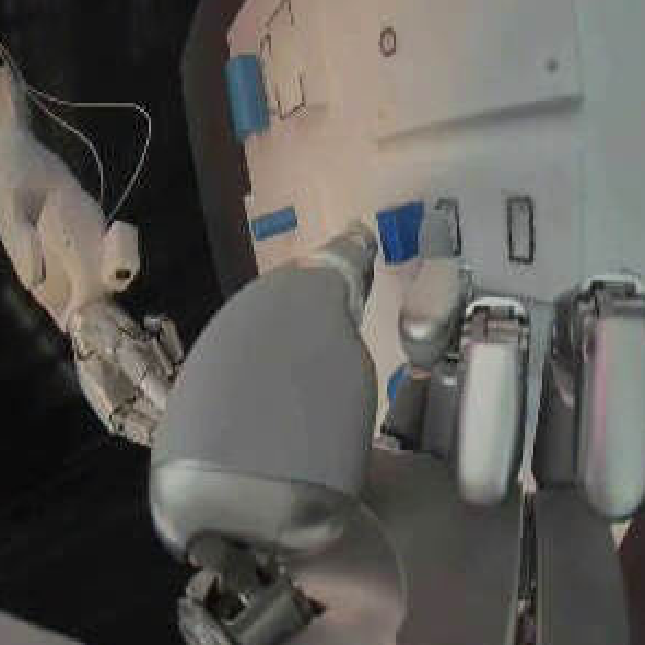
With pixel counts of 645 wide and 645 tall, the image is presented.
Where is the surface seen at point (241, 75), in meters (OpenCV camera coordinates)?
(-0.078, -0.172, 0.221)

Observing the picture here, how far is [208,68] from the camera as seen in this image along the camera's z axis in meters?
0.364

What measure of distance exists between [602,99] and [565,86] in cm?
1.5

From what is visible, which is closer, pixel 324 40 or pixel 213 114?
pixel 324 40

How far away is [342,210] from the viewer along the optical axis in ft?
0.653

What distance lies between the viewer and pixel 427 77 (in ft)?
0.364

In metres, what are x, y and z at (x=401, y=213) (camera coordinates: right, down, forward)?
(0.038, -0.042, 0.134)

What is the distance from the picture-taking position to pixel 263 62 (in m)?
0.215

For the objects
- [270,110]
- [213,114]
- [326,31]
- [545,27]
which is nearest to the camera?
[545,27]

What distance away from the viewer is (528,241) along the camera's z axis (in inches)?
3.97

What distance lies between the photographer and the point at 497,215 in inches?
4.28

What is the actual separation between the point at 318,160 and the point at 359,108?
5.6 cm

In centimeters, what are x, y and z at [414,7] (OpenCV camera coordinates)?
(4.0, -11.9, 10.1)

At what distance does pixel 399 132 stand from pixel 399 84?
0.067 ft

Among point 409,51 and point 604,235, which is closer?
point 604,235

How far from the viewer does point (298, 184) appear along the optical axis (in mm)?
236

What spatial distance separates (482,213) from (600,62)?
0.237ft

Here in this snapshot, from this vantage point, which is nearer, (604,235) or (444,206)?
(604,235)

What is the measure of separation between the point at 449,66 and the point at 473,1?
2.6 cm

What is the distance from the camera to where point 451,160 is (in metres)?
0.119

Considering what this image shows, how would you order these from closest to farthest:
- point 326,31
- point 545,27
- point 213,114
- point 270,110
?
point 545,27 < point 326,31 < point 270,110 < point 213,114

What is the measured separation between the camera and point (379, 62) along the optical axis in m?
0.129

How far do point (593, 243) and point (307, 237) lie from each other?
0.675 feet
